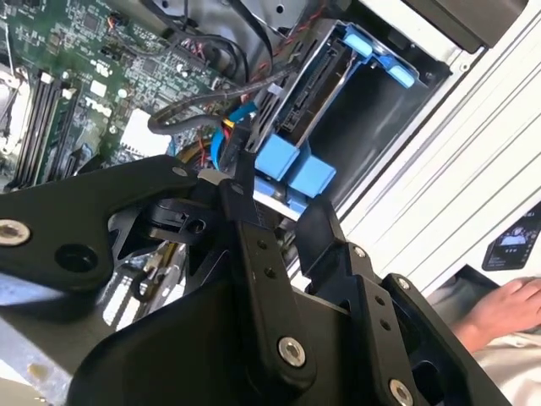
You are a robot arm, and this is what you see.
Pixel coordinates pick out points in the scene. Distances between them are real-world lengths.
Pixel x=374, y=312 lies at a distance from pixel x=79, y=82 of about 34.8 centimetres.
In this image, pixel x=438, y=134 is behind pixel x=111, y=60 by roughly 5.2 centimetres.
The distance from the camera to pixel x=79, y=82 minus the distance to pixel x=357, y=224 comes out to -10.5 centimetres.
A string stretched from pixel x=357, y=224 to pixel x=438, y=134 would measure 14.0 centimetres.
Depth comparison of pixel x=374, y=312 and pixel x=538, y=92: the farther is pixel x=538, y=92.
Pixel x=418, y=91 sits 20.6 centimetres from the camera.
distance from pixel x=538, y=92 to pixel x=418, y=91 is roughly 22.9 centimetres
